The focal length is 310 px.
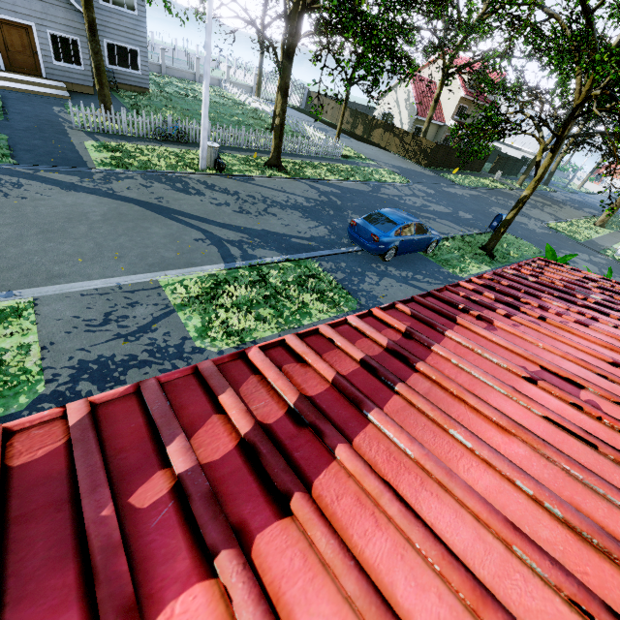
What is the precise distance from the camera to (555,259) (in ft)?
31.3

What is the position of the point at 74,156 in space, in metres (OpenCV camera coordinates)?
(-8.74, -5.69, 11.49)

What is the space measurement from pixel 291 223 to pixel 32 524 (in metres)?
11.8

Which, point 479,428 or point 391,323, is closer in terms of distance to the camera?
point 479,428

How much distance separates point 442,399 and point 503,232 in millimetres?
15789

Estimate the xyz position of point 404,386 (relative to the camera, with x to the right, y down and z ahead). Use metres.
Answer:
(0.44, 0.36, 1.45)

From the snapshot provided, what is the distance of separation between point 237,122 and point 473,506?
26.1 m

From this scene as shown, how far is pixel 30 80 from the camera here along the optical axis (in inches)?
620

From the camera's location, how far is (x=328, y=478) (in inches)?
40.4

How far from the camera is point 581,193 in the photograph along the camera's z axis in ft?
166

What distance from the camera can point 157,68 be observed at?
30.2m

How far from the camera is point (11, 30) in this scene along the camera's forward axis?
1505 cm

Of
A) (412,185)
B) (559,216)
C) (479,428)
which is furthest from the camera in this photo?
(559,216)

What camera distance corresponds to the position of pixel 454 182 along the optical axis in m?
27.9

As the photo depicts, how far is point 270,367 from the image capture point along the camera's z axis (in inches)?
56.7

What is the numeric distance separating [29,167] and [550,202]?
42.6 m

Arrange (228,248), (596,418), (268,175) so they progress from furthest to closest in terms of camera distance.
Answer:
(268,175) > (228,248) > (596,418)

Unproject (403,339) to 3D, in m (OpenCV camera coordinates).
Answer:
(0.56, 0.18, 1.85)

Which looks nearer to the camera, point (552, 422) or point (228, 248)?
point (552, 422)

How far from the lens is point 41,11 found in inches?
597

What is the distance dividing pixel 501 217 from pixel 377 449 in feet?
63.1

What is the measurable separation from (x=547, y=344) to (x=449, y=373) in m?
0.89

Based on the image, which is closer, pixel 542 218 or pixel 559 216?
pixel 542 218
